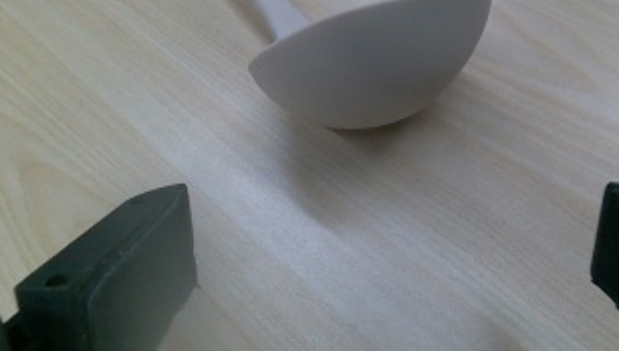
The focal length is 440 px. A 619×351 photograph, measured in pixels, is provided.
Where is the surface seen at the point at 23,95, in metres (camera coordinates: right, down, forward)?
(-0.119, -0.033, 0.194)

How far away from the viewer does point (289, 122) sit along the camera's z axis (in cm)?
17.2

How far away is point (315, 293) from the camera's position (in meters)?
0.136

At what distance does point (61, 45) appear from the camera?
20.9cm

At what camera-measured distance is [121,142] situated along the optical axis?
0.176 metres

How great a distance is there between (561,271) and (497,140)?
52 millimetres

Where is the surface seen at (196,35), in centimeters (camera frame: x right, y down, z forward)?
(-5.0, -6.3, 20.3)

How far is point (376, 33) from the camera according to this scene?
0.374 ft

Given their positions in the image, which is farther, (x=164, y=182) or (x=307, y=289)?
(x=164, y=182)

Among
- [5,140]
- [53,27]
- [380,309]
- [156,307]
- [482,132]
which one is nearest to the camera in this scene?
[156,307]

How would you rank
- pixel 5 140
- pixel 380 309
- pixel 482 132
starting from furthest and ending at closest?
pixel 5 140 > pixel 482 132 > pixel 380 309

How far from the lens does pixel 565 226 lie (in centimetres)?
13.7

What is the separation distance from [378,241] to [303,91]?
0.054 metres

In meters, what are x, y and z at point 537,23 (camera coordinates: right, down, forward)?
(0.103, -0.069, 0.187)

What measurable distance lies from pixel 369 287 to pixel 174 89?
4.51 inches

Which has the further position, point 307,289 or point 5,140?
point 5,140

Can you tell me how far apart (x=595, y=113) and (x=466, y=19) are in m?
0.077

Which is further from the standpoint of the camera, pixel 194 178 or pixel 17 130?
pixel 17 130

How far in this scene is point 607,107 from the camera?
15.9 centimetres

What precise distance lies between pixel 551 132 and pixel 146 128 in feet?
0.511

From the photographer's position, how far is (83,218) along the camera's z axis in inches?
6.28

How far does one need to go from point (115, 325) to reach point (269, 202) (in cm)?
9.0

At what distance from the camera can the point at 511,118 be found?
0.531 ft
